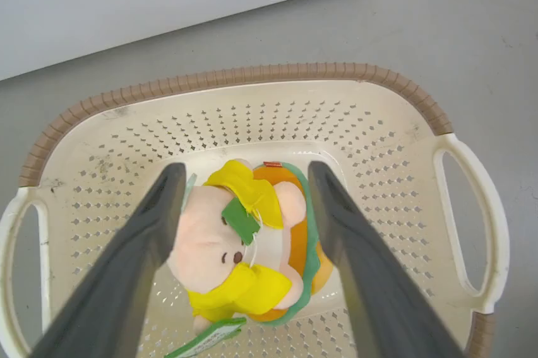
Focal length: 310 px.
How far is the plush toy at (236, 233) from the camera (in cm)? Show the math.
Physical span ≈ 11.1 cm
Endpoints: (219, 170), (260, 315)
Span in pixels = √((260 - 219)² + (315 - 170)²) = 151 px
Distance = focal length × physical span / span in pixels = 310 × 11.1 / 151 = 22.8 cm
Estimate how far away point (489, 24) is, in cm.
39.5
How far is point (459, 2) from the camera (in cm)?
39.9
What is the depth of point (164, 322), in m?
0.304
